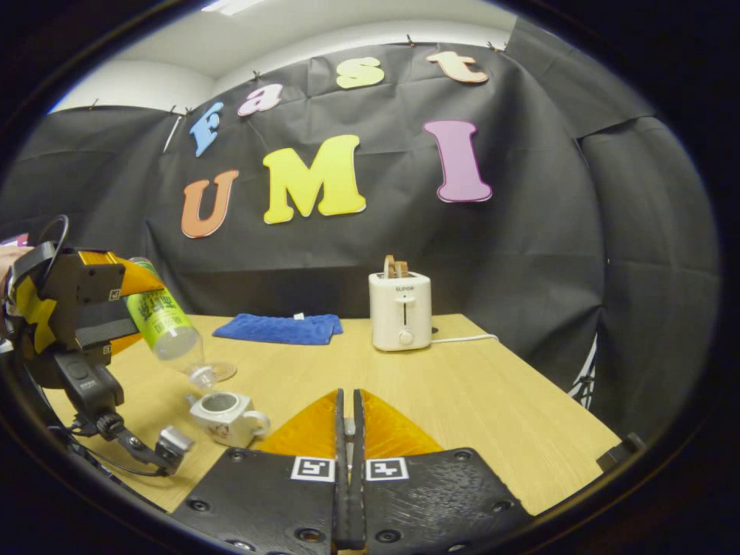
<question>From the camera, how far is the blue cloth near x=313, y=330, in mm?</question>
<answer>Maybe 683 mm.</answer>
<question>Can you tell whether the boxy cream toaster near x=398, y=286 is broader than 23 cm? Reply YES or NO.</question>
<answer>NO</answer>
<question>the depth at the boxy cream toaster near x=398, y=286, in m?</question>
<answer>Approximately 0.489 m.</answer>
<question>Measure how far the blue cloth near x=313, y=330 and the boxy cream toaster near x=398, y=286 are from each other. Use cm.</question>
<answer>Roughly 29.9 cm.</answer>
